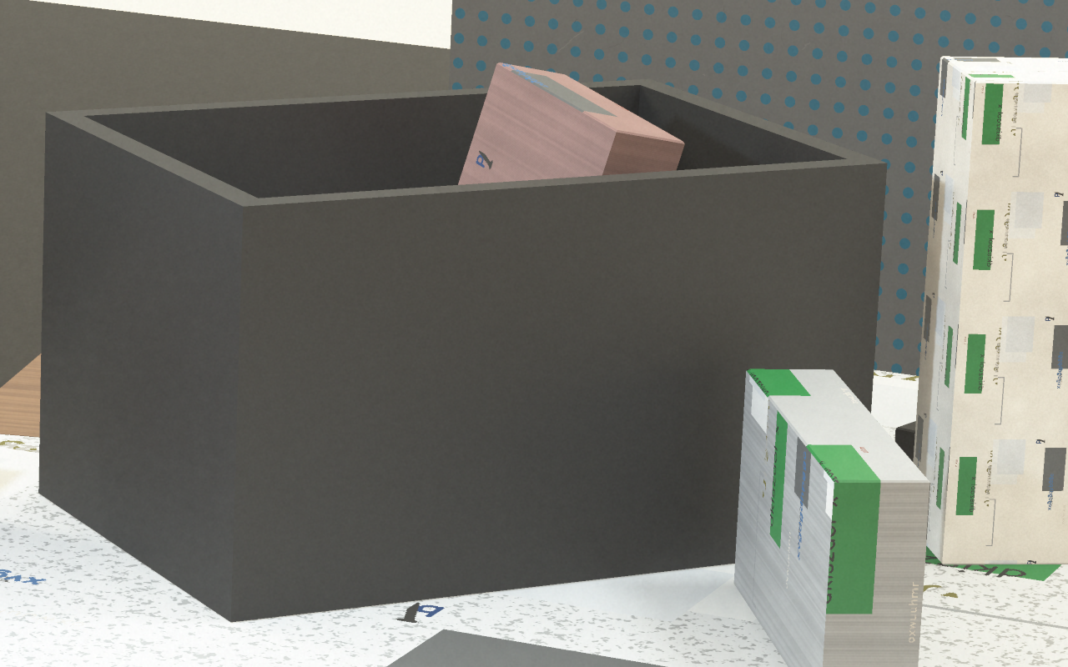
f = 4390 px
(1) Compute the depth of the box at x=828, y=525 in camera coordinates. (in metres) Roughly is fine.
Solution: About 1.7 metres.
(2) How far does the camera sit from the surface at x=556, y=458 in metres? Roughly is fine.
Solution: Around 1.8 metres.
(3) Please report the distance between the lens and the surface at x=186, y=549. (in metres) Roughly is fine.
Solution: It's roughly 1.8 metres from the lens.
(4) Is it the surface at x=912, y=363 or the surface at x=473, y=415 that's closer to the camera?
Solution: Pretty sure it's the surface at x=473, y=415.
